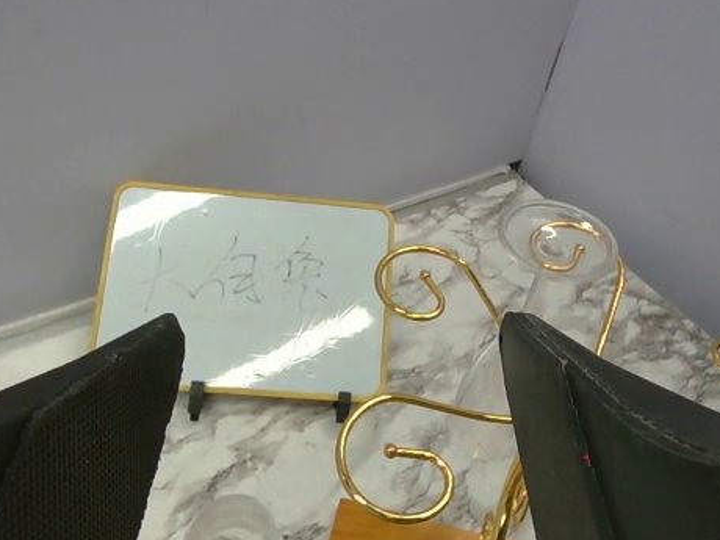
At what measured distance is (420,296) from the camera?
2.558ft

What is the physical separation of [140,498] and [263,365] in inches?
20.16

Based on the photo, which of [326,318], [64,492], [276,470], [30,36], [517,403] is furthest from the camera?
[326,318]

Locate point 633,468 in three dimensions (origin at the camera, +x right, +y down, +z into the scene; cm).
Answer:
(3.5, 2.6, 7.9)

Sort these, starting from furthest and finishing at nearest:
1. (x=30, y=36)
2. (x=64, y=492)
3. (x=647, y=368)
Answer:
1. (x=647, y=368)
2. (x=30, y=36)
3. (x=64, y=492)

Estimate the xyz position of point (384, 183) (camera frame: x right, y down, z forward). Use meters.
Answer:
(0.035, -0.124, 0.880)

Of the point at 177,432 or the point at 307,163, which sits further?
the point at 307,163

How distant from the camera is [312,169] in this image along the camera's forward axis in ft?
2.57

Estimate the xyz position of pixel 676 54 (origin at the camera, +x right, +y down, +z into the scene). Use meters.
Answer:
(0.397, -0.270, 0.747)

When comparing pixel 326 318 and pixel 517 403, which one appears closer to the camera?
pixel 517 403

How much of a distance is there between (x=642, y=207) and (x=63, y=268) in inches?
30.04

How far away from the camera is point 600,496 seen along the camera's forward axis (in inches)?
3.54

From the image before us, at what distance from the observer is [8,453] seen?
0.256 ft

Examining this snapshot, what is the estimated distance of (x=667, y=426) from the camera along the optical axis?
0.259 feet

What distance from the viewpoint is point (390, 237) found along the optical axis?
26.39 inches

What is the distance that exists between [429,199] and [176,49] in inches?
17.83

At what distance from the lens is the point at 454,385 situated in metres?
0.69

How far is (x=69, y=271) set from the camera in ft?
2.25

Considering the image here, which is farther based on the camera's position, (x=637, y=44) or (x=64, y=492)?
(x=637, y=44)

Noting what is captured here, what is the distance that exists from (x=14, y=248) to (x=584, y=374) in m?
0.66

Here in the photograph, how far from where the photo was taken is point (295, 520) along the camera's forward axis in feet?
1.85

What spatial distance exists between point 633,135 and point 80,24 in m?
0.70

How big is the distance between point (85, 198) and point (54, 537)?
1.984ft
